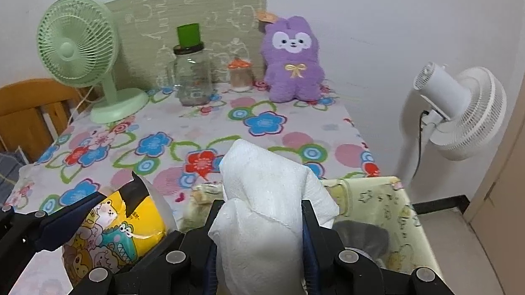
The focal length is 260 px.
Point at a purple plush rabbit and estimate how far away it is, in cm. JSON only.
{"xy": [289, 47], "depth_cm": 55.3}
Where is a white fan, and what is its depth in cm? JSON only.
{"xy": [467, 114], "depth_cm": 50.9}
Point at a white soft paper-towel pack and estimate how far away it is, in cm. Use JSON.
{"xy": [257, 227], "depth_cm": 8.9}
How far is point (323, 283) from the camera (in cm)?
6.9
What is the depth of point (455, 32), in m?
0.594
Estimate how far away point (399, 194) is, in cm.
21.0
